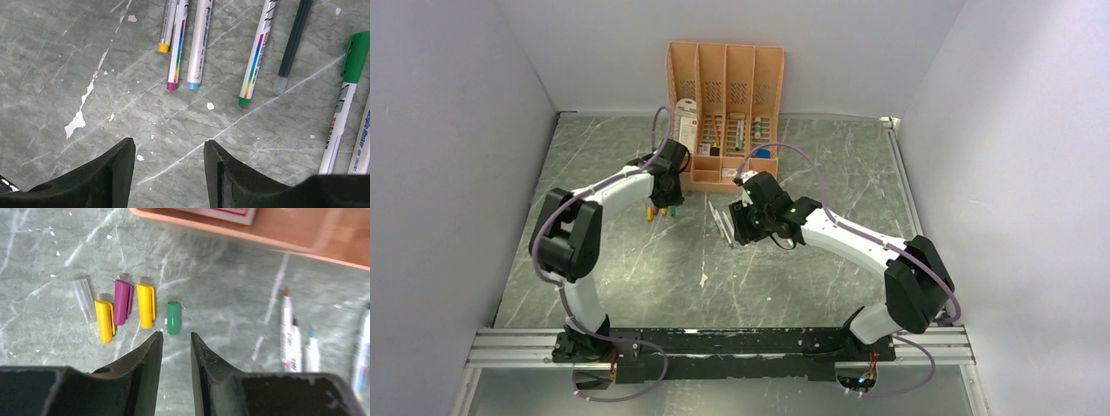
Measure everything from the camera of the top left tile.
Prompt: How far must the arm move sideways so the gripper is aligned with the green-capped pen at (346, 96)?
[1] left: 14.5 centimetres
[2] right: 14.5 centimetres
Response: [2]

